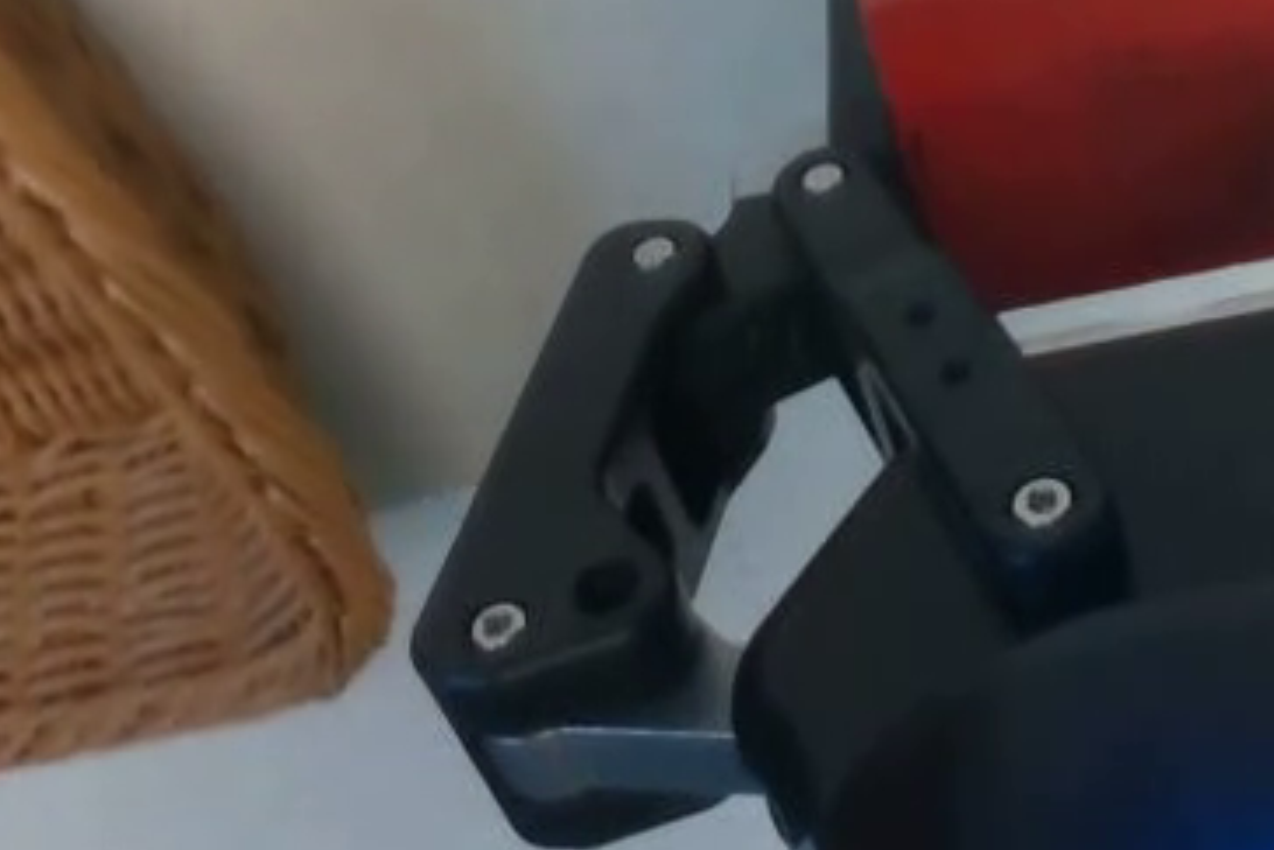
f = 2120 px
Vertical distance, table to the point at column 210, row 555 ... 0.040 meters
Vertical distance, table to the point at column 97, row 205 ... 0.062 meters
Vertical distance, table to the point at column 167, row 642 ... 0.054 meters
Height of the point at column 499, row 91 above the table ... 0.000 meters
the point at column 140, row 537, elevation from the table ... 0.032 meters
